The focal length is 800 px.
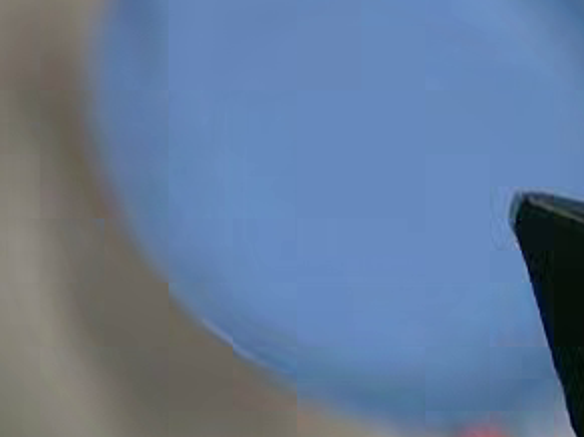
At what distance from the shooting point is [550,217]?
101mm

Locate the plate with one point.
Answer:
(380, 135)

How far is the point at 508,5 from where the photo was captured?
0.977ft

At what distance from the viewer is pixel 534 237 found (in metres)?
0.10

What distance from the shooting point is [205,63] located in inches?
10.15
